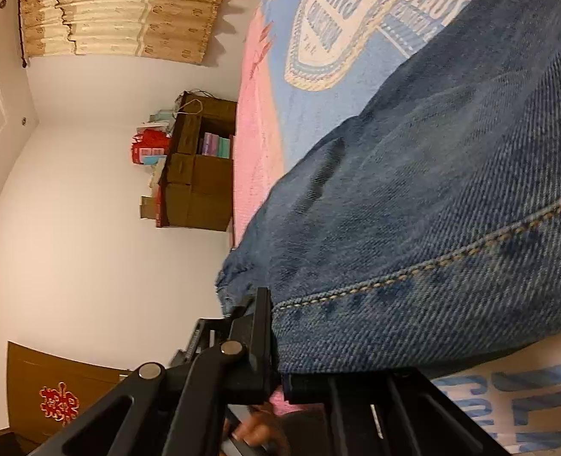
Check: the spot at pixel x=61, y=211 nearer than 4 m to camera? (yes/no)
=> Yes
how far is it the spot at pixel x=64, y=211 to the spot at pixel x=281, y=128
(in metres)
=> 2.37
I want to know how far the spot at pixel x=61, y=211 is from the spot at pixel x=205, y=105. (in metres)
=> 1.69
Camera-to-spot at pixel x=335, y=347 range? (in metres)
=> 0.07
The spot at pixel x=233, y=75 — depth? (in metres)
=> 2.17
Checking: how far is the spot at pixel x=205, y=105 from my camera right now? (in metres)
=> 2.19
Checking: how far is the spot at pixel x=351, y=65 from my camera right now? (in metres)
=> 0.29
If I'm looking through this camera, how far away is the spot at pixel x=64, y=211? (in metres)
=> 1.79
